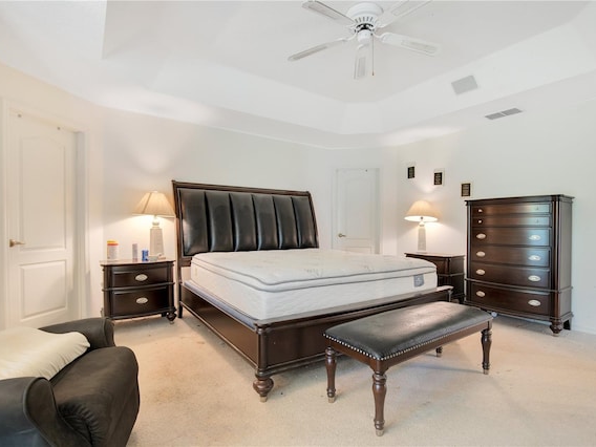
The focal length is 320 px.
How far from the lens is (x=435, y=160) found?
5.04 meters

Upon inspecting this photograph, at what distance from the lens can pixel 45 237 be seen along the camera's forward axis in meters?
3.49

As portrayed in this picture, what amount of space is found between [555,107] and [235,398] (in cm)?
457

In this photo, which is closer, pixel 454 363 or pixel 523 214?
pixel 454 363

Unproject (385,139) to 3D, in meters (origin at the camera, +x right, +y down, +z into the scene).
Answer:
(1.44, -1.38, 5.23)

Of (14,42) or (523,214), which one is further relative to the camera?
(523,214)

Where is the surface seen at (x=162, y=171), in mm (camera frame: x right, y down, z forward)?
(-1790, -687, 4340)

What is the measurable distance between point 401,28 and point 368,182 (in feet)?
9.81

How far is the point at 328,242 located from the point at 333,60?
305 cm

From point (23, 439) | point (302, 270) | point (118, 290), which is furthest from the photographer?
point (118, 290)

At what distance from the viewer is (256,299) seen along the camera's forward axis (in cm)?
233

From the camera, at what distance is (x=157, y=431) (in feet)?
6.09

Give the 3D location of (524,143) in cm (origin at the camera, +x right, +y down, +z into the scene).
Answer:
(287, -102, 400)

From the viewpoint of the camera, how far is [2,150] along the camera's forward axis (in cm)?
293

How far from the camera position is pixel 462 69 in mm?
3547

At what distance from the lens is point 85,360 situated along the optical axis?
5.19 feet

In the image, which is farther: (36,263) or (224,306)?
(36,263)

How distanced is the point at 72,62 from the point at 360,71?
2.57 meters

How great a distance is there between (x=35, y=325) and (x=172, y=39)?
3.19 m

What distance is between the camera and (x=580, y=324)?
139 inches

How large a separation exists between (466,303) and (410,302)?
173 centimetres

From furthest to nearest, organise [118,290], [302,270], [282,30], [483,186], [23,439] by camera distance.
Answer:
[483,186] > [118,290] > [282,30] > [302,270] > [23,439]

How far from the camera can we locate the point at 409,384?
234 centimetres
